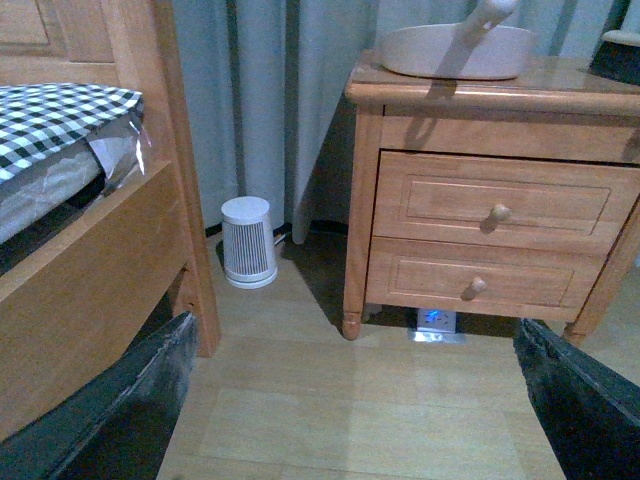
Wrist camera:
Input: Tell me the along-axis distance from the gripper's tips to the checked pillow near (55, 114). Give it in m.
Output: 0.321 m
Input: Which direction, left or right, aligns the end effector with the checked pillow?
Output: Left
